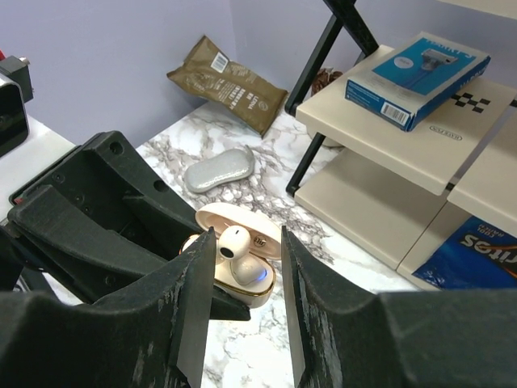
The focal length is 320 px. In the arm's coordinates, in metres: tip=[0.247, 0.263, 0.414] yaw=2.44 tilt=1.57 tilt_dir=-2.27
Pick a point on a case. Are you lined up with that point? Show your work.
Case: pixel (246, 279)
Where the gripper would land if lowered vertically: (249, 247)
Offset right in the picture ≈ -0.003 m
Offset up in the picture ≈ -0.010 m
Picture right, in the arm's axes = (cos(yaw), sin(yaw)) = (cos(2.44), sin(2.44)) = (-0.764, 0.645)
Picture up, in the arm's axes = (-sin(yaw), cos(yaw)) = (-0.645, -0.764)
Move = offset right · picture right + offset up · picture up = -0.003 · (-0.764, 0.645) + (-0.010) · (-0.645, -0.764) = (0.009, 0.006) m
Goal = tip + move = (0.247, 0.263) + (0.009, 0.006) = (0.256, 0.269) m
Distance to move = √(0.009² + 0.006²) = 0.011 m
Lined up (within 0.02 m)? 0.011 < 0.02, so yes
